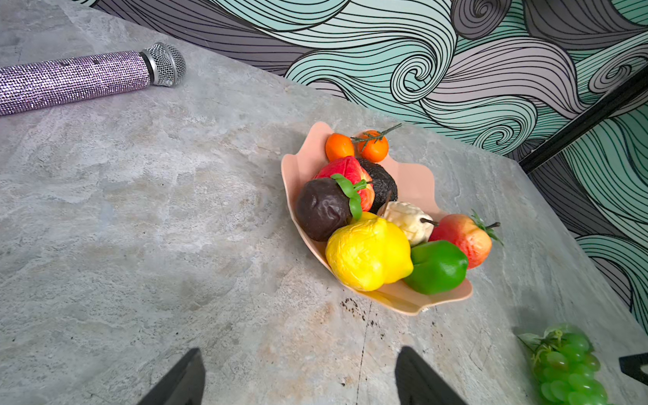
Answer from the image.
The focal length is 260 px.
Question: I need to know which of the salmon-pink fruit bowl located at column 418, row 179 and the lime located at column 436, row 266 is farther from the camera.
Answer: The salmon-pink fruit bowl.

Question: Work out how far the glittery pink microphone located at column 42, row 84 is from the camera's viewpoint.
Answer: 24.2cm.

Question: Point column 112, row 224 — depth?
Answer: 22.7cm.

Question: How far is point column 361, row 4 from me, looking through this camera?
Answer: 48.6cm.

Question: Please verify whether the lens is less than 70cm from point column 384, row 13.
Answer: Yep.

